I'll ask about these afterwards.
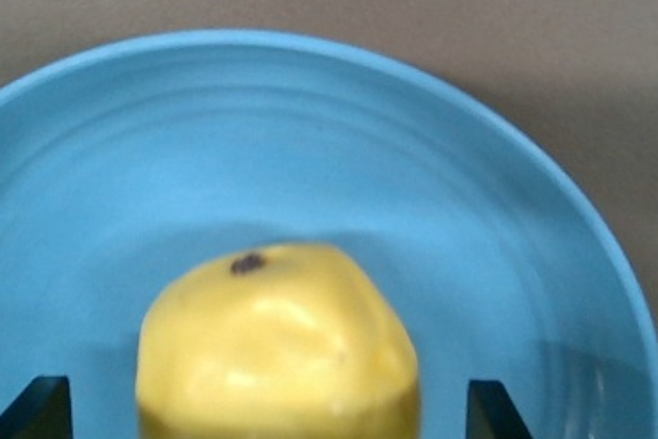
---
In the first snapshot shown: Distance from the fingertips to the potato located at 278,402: 3.9 cm.
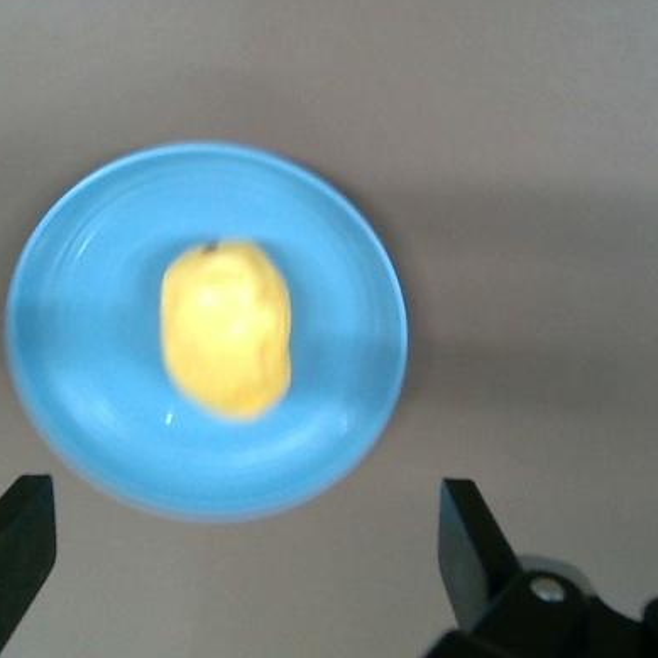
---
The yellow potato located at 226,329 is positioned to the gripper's left.
